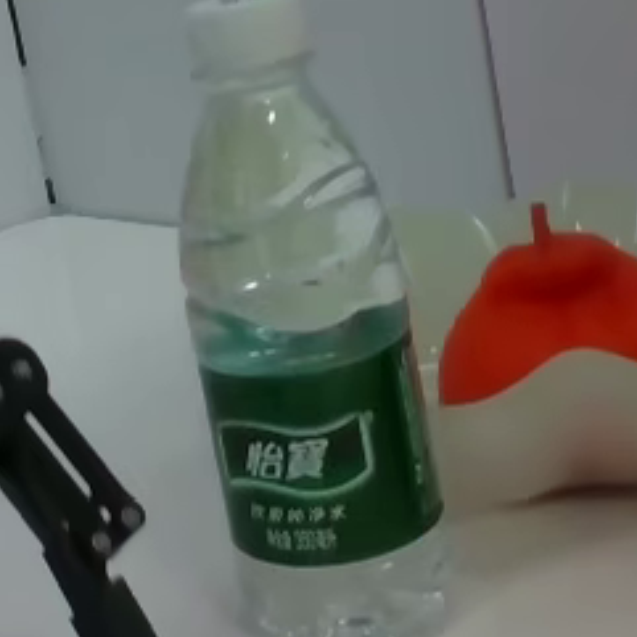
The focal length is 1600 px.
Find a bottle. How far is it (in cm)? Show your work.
Location: (292, 257)
Endpoints: (195, 341), (408, 305)
Span in the image = √((408 - 195)² + (341 - 305)²) = 216 px
Actual span ≈ 5.8 cm
Distance = focal length × actual span / span in the image = 1600 × 5.8 / 216 = 43.0 cm
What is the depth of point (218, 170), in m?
0.422
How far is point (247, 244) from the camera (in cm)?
41.6
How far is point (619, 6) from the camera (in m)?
0.660
